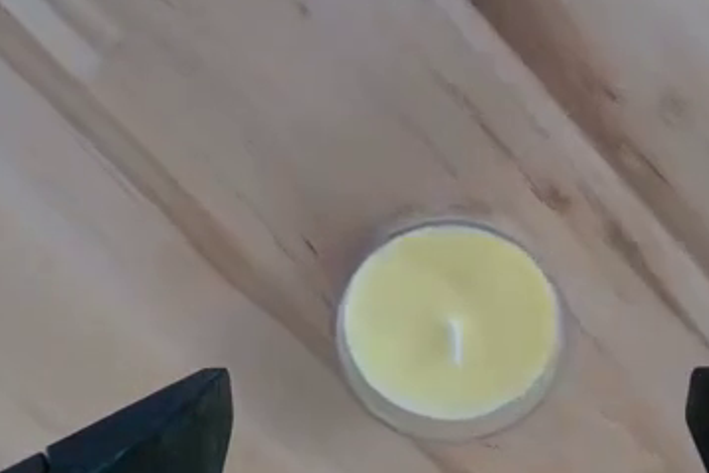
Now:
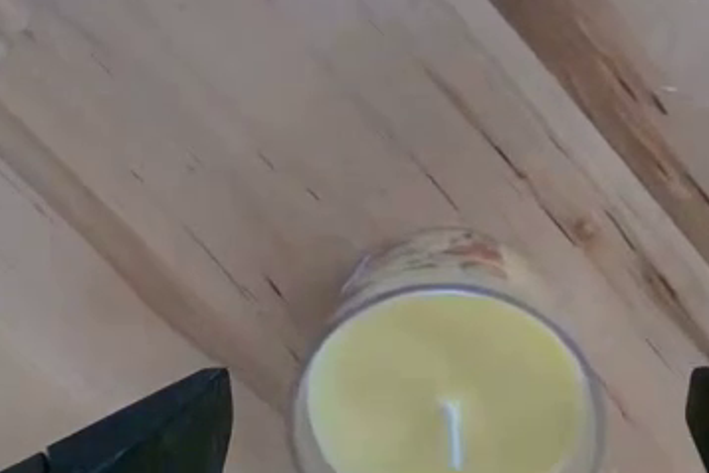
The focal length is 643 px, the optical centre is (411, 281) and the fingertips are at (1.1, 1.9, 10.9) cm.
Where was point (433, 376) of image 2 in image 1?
[440, 300]
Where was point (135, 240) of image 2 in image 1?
[202, 212]
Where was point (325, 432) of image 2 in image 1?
[358, 349]
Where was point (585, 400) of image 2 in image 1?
[556, 320]
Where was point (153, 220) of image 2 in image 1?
[217, 196]
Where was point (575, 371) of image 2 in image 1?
[550, 296]
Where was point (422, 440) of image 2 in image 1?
[432, 347]
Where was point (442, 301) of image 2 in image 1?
[446, 235]
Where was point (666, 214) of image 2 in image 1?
[625, 184]
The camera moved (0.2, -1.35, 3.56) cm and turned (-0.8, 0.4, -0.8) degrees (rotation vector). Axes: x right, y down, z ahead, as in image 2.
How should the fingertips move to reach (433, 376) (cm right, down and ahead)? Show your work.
In image 1: (440, 300)
Lens distortion: small
Corrected for the turn = (440, 300) rotated by (0.8, -0.4, 0.8) degrees = (435, 291)
Disparity in y = 291 − 376 = -85 px
Pixels from centre = 291 − 281 = 10 px
Depth = (focal length × move down − pixels from centre × move ahead) ÷ disparity = (643 × (-1.35) − 10 × 3.56) ÷ (-85) = (-868.05 − 35.6) ÷ (-85) = -903.65 ÷ (-85) = 10.6 cm
Right of the camera = (x − centre x) × depth ÷ focal length = (433 − 411) × 10.6 ÷ 643 = 0.4 cm
Down from the camera = (y − centre y) × depth ÷ focal length = (376 − 281) × 10.6 ÷ 643 = 1.6 cm
From the fingertips = (right, down, depth) − fingertips = (0.4, 1.6, 10.6) − (1.1, 1.9, 10.9) = (-0.7, -0.3, -0.3) cm
Would closing now pinch that exact spot? yes
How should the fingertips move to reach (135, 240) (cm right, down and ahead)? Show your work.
In image 1: (202, 212)
Lens distortion: small
Corrected for the turn = (202, 212) rotated by (0.8, -0.4, 0.8) degrees = (198, 200)
Disparity in x = 198 − 135 = 63 px
Pixels from centre = 198 − 411 = -213 px
Depth = (focal length × move right − pixels from centre × move ahead) ÷ disparity = (643 × 0.2 − (-213) × 3.56) ÷ 63 = (128.6 − (-758.28)) ÷ 63 = 886.88 ÷ 63 = 14.1 cm
Right of the camera = (x − centre x) × depth ÷ focal length = (135 − 411) × 14.1 ÷ 643 = -6.1 cm
Down from the camera = (y − centre y) × depth ÷ focal length = (240 − 281) × 14.1 ÷ 643 = -0.9 cm
From the fingertips = (right, down, depth) − fingertips = (-6.1, -0.9, 14.1) − (1.1, 1.9, 10.9) = (-7.2, -2.8, 3.2) cm
Would closing now pinch that exact spot? no
